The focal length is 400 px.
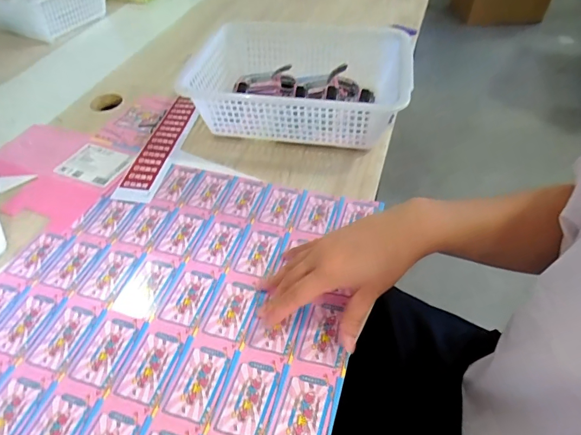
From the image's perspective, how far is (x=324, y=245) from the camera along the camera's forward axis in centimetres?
39.2

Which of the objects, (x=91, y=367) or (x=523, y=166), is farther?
(x=523, y=166)

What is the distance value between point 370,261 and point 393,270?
0.026 m

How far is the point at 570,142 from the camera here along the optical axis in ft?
6.375

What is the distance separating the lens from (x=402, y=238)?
384mm

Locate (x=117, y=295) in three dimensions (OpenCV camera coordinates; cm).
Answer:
(-20.4, 9.2, 46.7)

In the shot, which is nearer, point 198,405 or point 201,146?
point 198,405

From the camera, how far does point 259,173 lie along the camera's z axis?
1.994 ft

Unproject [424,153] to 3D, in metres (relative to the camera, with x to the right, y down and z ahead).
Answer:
(0.617, -0.296, 1.822)

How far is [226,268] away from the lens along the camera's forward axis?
0.490 m

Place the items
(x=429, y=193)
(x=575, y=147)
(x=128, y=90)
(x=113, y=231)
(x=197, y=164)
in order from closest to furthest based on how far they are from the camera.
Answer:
(x=113, y=231), (x=197, y=164), (x=128, y=90), (x=429, y=193), (x=575, y=147)

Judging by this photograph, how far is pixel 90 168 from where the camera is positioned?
631 millimetres

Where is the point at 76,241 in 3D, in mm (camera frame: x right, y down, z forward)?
(-285, 32, 528)

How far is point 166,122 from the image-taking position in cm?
71.2

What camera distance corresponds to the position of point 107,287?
0.476 meters

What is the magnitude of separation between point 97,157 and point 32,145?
0.398ft

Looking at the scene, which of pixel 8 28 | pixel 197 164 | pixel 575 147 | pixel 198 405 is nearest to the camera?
pixel 198 405

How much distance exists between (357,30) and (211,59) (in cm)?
28.6

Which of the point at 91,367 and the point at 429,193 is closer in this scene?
the point at 91,367

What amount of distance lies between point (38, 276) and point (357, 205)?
42.1cm

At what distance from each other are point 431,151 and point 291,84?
1.257m

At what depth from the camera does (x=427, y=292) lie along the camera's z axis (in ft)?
2.076

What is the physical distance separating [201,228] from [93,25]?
881 mm
